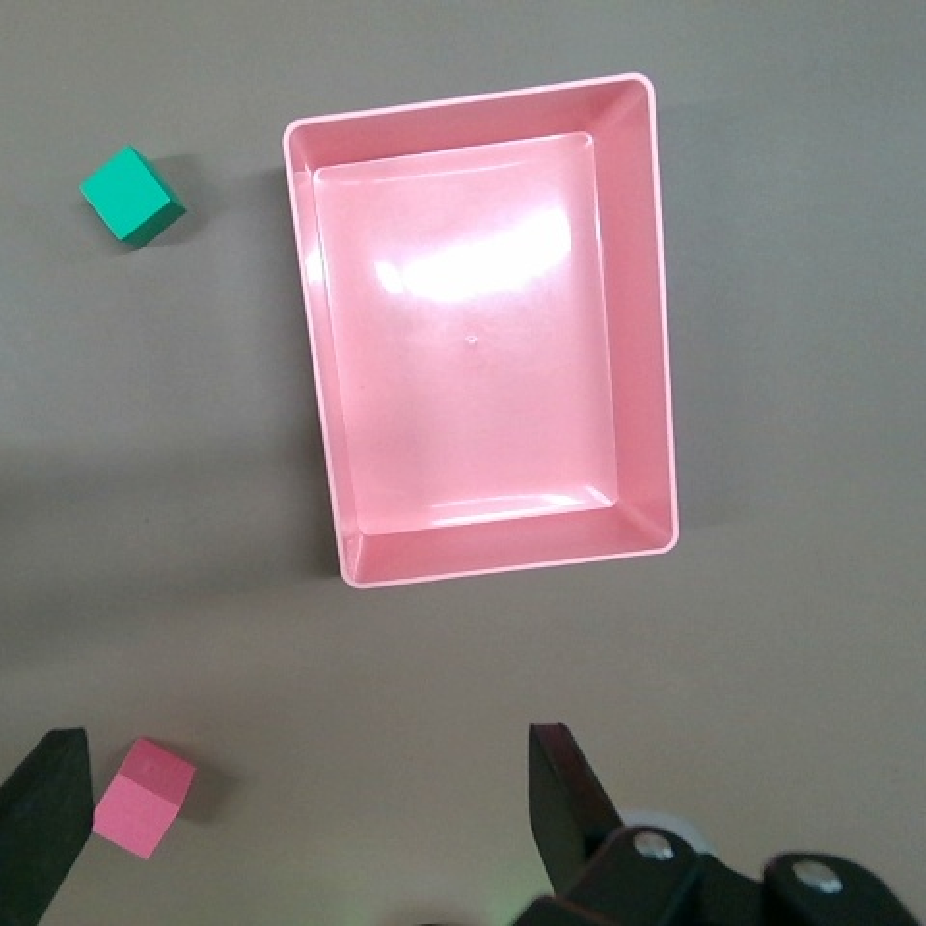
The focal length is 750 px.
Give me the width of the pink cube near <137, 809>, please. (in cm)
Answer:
5.8 cm
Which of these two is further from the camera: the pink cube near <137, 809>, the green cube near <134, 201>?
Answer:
the pink cube
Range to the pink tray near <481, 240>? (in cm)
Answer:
58.1 cm
